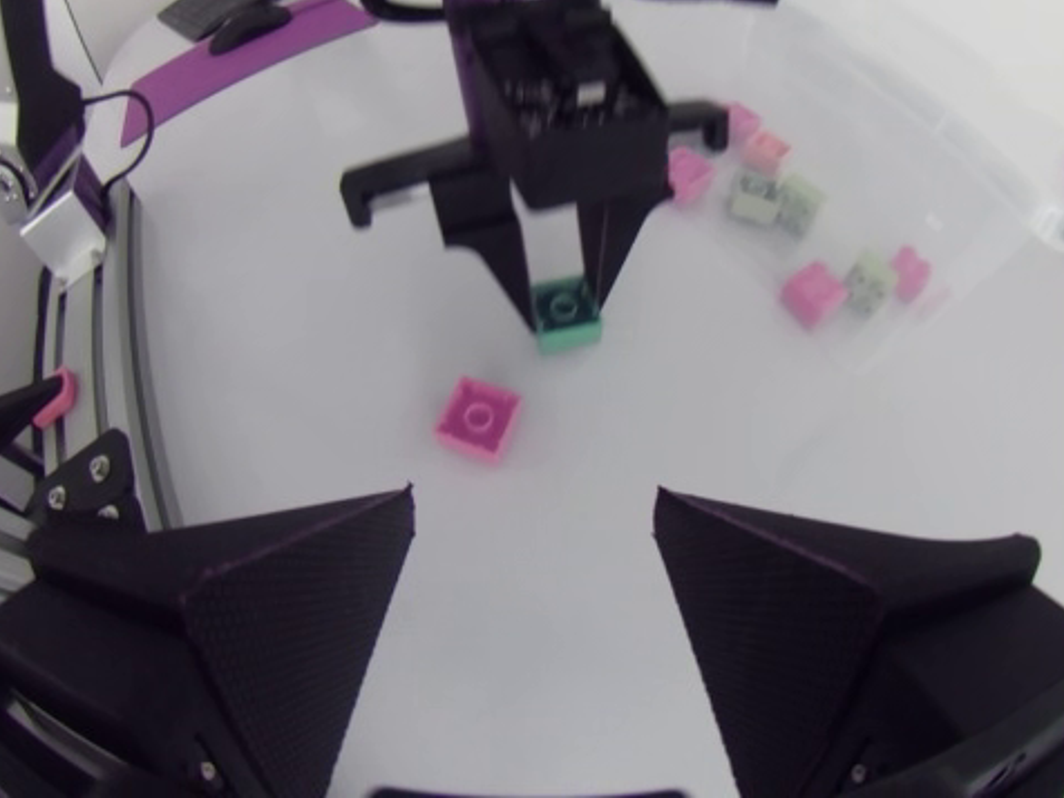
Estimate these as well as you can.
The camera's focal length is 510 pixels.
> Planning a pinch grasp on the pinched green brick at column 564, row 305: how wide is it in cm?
3 cm wide.
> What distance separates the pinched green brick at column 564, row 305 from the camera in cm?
It's about 25 cm away.
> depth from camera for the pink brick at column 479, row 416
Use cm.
It's roughly 24 cm from the lens.
